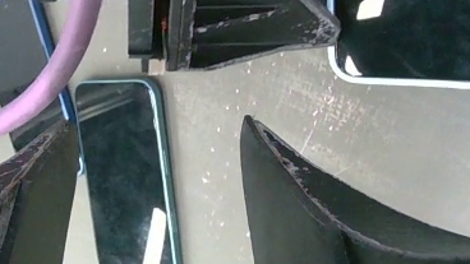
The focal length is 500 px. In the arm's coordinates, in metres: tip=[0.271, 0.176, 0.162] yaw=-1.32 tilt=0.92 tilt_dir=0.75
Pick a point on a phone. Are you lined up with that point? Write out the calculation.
Phone: pixel (457, 3)
Where the gripper would land if lowered straight down: (306, 76)
Gap right in the picture ≈ 0.072 m
Gap up in the picture ≈ 0.040 m
Picture right, in the arm's axes = (cos(yaw), sin(yaw)) = (cos(-1.32), sin(-1.32)) = (0.248, -0.969)
Picture up, in the arm's axes = (-sin(yaw), cos(yaw)) = (0.969, 0.248)
Move = gap right * picture right + gap up * picture up = 0.072 * (0.248, -0.969) + 0.040 * (0.969, 0.248) = (0.057, -0.060) m
New position = tip + move = (0.271, 0.176) + (0.057, -0.060) = (0.328, 0.116) m
Distance to move = sqrt(0.057^2 + (-0.060)^2) = 0.083 m
Lined up (within 0.02 m)? 0.083 >= 0.02, so no
